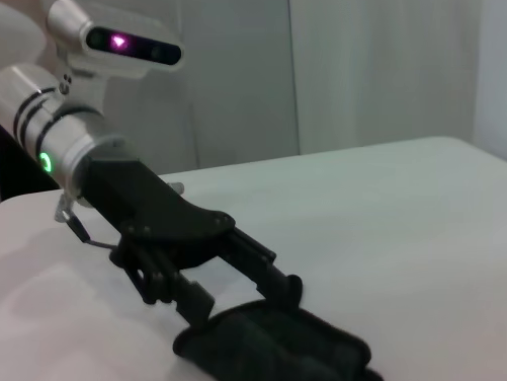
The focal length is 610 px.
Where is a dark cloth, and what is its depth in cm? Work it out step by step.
Pixel: (276, 358)
Edges: (177, 353), (370, 353)
Span in the image = 370 − 177 = 193 px
Actual span ≈ 13.2 cm
Distance = focal length × actual span ÷ span in the image = 610 × 13.2 ÷ 193 = 41.7 cm
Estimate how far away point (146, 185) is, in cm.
41.5
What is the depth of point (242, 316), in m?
0.43
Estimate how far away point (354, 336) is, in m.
0.40
